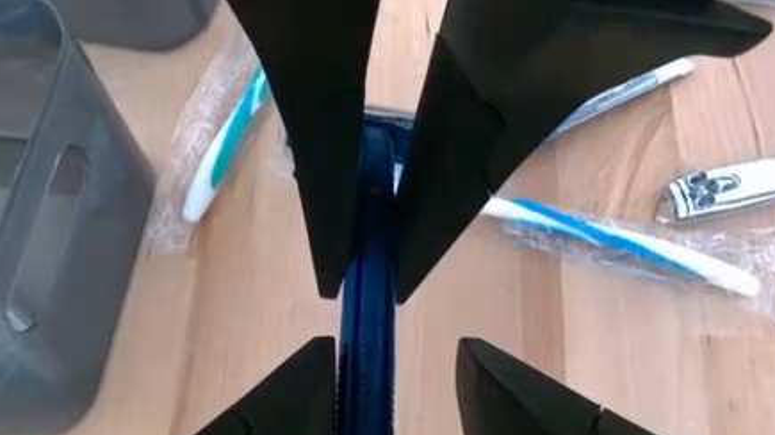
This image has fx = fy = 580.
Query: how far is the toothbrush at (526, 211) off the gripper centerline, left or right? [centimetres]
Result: right by 5 centimetres
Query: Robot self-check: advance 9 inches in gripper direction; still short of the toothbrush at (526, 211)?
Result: nope
